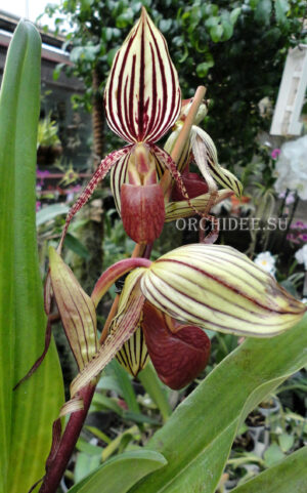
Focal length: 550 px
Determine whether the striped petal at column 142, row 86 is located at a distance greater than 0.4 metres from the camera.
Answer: No.
